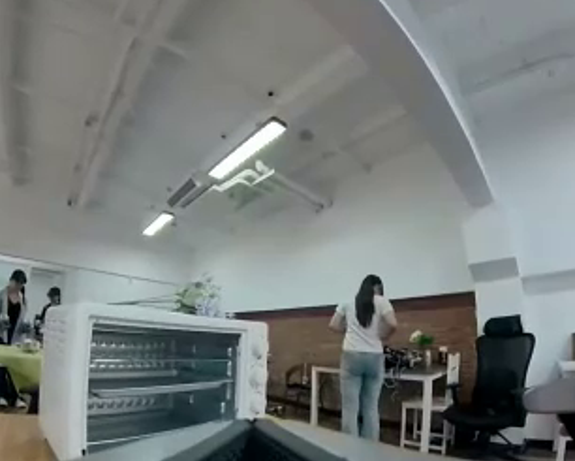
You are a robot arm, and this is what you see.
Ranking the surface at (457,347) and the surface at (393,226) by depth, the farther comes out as the surface at (393,226).
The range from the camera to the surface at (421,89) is 4.5 feet.
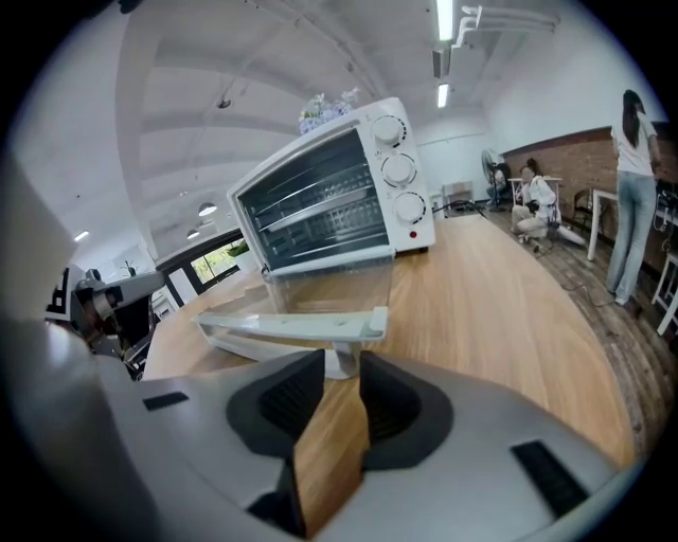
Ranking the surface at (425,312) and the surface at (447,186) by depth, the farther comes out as the surface at (447,186).
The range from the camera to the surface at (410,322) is 0.5 feet.
